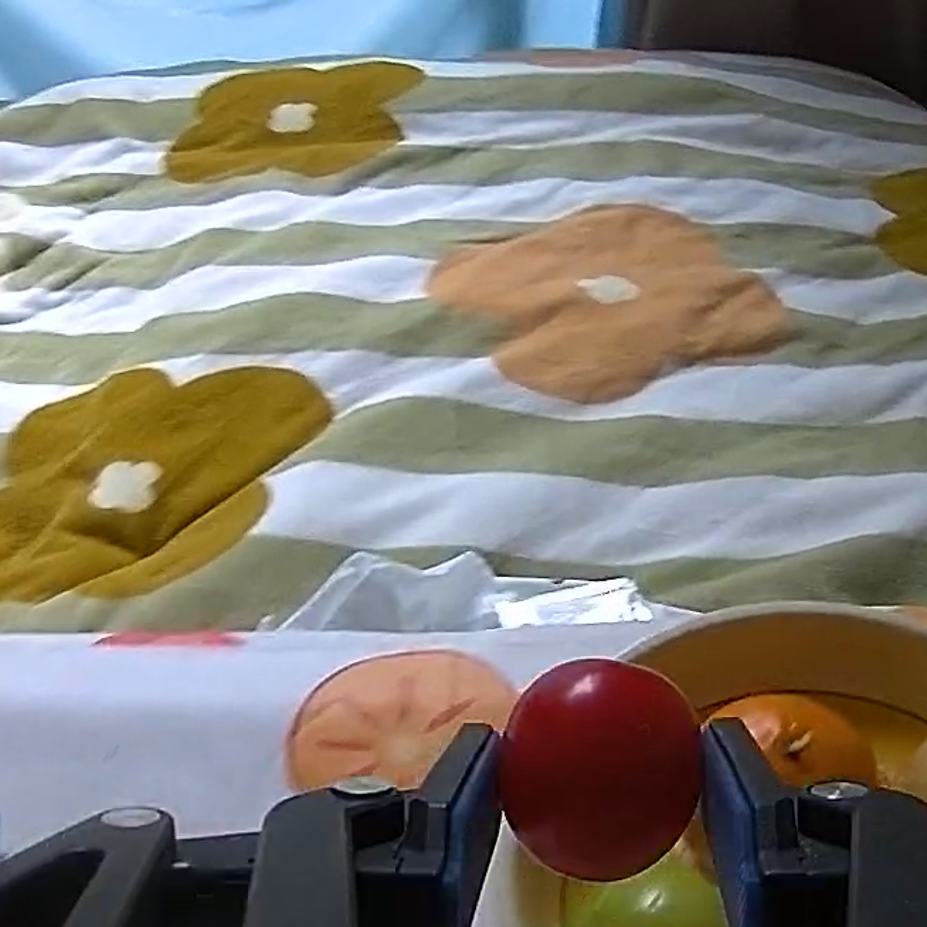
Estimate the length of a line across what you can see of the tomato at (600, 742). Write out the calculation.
Actual size ≈ 3.2 cm
Endpoints: (600, 658), (600, 882)
Size in pixels = 882 - 658 = 224 px
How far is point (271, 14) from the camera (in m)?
1.35
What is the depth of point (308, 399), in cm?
73.9
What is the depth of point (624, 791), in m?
0.14
